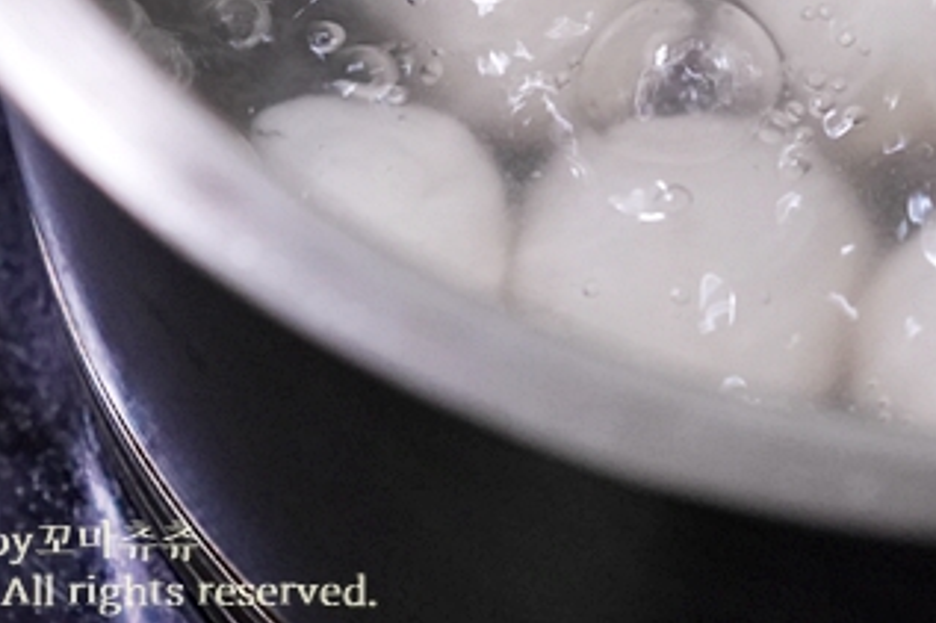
Q1. Depth to point column 172, row 13, please. Report lengths in cm.
A1. 30.8 cm.

Q2. Compute the depth of the air bubble at column 680, row 60 in camera coordinates. Report lengths in cm.
A2. 30.4 cm.

Q3. how far the air bubble at column 680, row 60 from point column 376, row 75
Report lengths in cm.
A3. 2.3 cm.

Q4. What's the distance to point column 506, row 45 from the camera position, in cm?
A4. 30.3 cm.

Q5. How far off is point column 376, row 75 from whoever took this picture, in cm?
A5. 30.4 cm.

Q6. What's the depth of point column 420, row 72 in this frame, in cm?
A6. 30.4 cm.

